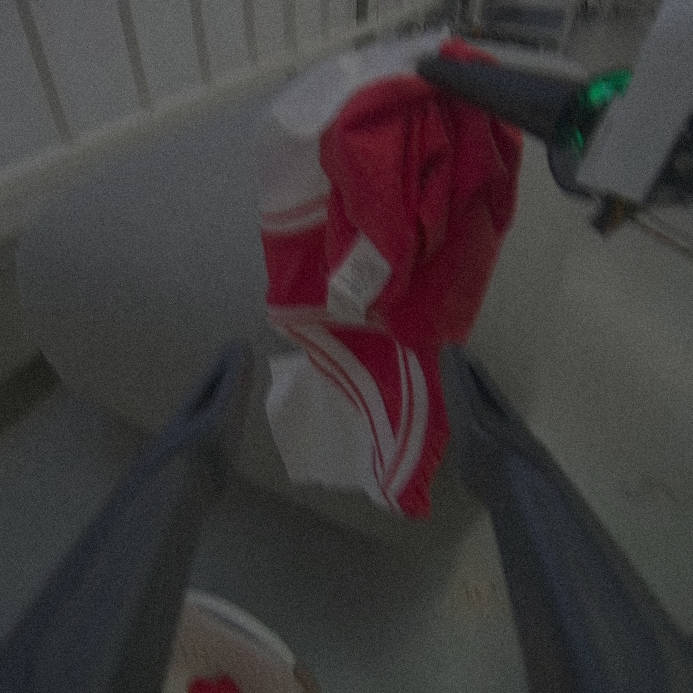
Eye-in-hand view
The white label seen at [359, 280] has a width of 2 cm.
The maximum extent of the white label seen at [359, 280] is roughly 4 cm.
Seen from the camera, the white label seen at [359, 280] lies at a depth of 22 cm.
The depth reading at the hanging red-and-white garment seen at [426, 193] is 22 cm.
